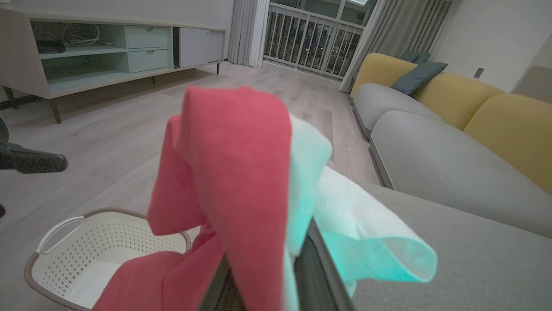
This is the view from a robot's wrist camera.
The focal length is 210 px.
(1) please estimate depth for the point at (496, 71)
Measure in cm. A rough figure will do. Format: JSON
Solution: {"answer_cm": 186}
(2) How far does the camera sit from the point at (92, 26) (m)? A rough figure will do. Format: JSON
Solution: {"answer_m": 1.31}
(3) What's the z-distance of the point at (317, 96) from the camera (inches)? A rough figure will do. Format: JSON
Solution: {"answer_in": 118}
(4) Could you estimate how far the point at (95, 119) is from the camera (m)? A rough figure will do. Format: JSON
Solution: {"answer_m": 1.25}
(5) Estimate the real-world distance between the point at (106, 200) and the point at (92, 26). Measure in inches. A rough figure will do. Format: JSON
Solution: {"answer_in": 49}
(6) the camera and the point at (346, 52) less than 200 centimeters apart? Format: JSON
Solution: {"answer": false}
